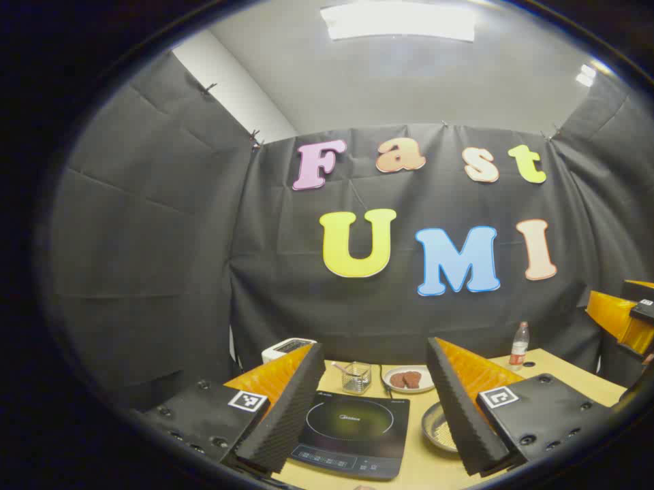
Question: What's the depth to point 325,143?
Answer: 117.1 cm

Question: does point 504,109 sit further than 300 cm away from the lens
Answer: No

Question: Identify the one closer to the camera: point 423,220 or point 375,373.
Answer: Point 375,373

Question: I want the one farther from the camera, point 349,124 or point 417,296.
Answer: Point 349,124

Question: How far away from the viewer does point 448,126 sit?
Answer: 94.4 cm

Question: I'd like to know the distance between point 325,143 and point 375,373.
Answer: 136.8 cm

